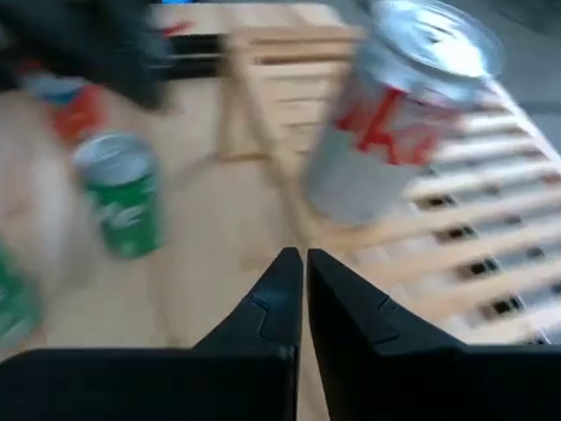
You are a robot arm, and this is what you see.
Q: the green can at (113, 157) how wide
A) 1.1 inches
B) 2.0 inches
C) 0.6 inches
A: B
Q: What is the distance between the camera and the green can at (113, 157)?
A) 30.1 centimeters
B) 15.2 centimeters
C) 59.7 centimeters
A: A
